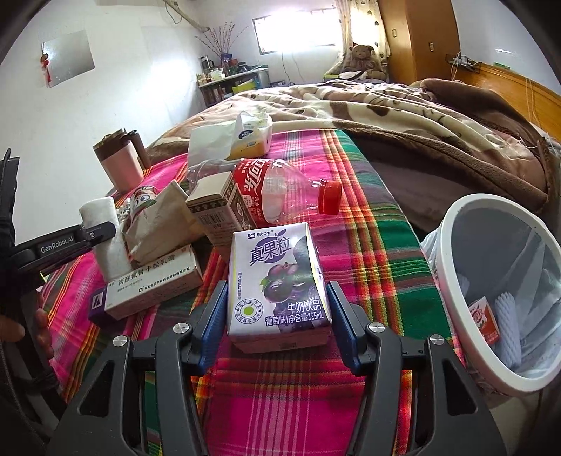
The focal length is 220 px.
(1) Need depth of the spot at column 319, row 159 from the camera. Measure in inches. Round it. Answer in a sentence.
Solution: The spot at column 319, row 159 sits 12 inches from the camera.
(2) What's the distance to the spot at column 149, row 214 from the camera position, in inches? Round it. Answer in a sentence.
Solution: Relative to the camera, the spot at column 149, row 214 sits at a depth of 7 inches.
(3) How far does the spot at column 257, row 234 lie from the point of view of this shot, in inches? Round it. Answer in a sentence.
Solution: The depth of the spot at column 257, row 234 is 5 inches.
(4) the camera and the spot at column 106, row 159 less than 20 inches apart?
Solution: yep
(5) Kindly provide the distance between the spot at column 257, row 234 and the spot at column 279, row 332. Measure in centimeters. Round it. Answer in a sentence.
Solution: distance from the spot at column 257, row 234 to the spot at column 279, row 332 is roughly 6 centimeters
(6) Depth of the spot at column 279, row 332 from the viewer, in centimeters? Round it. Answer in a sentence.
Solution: The spot at column 279, row 332 appears at a camera distance of 9 centimeters.
